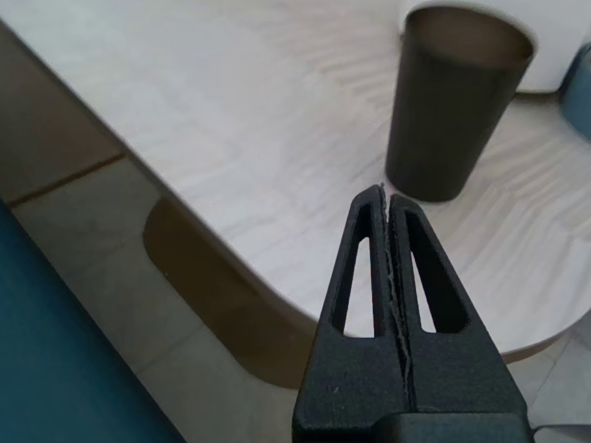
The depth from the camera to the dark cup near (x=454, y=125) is 27.9 cm.
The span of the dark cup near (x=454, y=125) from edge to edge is 6.8 cm.
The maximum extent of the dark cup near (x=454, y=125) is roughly 13.0 cm.
